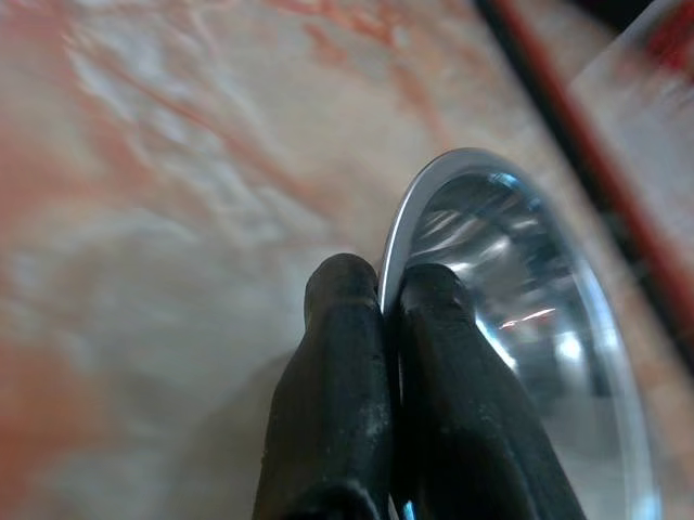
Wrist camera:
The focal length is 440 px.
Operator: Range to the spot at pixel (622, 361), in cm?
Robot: Looks like 17.6 centimeters.
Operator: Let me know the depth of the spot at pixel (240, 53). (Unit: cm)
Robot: About 25.2 centimeters.
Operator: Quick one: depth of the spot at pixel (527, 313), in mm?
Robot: The depth is 183 millimeters.
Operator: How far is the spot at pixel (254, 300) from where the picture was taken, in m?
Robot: I'd estimate 0.165 meters.
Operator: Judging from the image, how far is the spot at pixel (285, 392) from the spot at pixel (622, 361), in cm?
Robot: Around 16.7 centimeters, point to point.
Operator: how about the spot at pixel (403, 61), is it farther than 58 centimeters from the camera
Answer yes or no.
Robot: No
